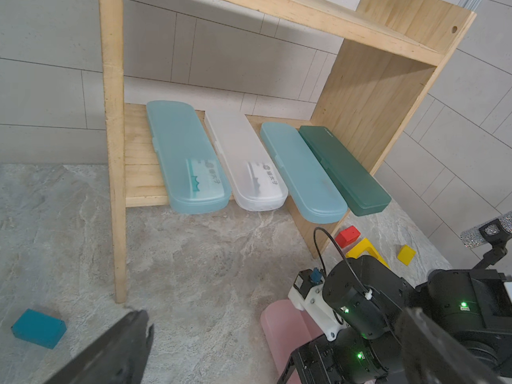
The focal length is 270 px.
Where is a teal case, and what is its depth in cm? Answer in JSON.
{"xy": [197, 185], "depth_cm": 31.2}
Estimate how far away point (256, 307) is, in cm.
46.4
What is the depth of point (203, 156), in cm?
35.1
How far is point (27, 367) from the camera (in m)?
0.322
